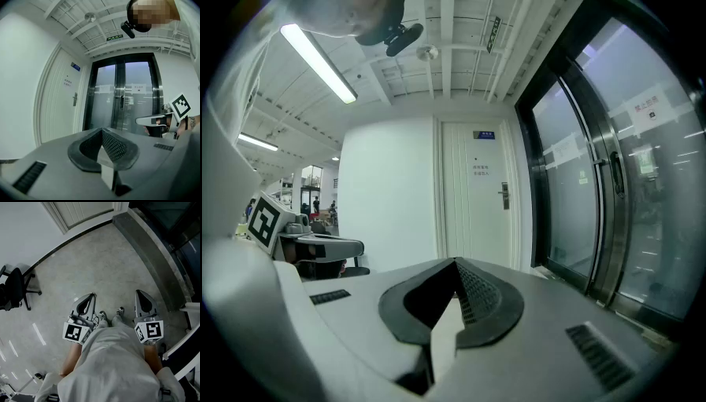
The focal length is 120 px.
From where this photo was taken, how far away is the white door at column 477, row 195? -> 1.37 metres
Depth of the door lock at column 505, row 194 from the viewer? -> 1.38 metres
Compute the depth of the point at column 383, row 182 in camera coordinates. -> 1.29 metres
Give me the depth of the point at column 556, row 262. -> 1.02 metres
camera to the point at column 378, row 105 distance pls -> 1.32 metres
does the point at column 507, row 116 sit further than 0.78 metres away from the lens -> Yep
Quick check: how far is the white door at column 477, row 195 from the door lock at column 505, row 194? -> 0.36 metres
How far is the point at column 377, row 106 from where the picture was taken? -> 1.32 metres
